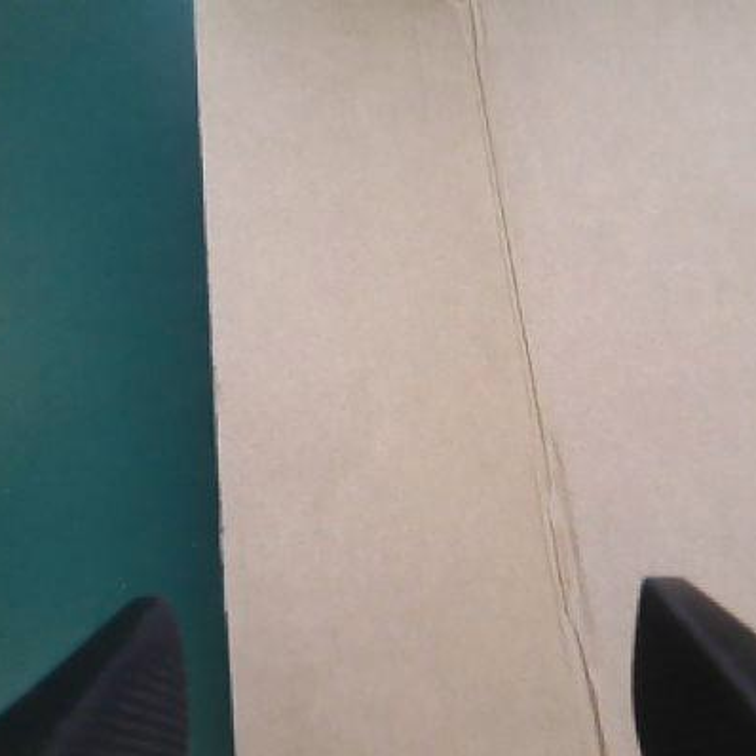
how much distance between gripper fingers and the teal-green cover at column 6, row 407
23.2 cm

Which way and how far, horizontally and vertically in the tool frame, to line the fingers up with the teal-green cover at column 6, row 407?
left: 12.8 cm / down: 3.7 cm

